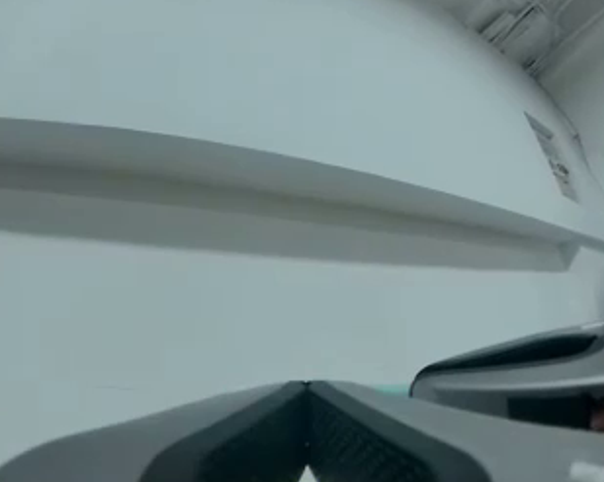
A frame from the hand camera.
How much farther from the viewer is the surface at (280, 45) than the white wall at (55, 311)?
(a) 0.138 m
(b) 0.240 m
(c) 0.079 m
(b)
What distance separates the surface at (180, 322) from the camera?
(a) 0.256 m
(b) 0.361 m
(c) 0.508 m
(c)
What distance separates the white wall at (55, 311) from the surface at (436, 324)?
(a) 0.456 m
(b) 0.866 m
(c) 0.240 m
(b)
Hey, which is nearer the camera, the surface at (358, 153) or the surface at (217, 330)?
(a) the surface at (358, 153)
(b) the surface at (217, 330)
(b)
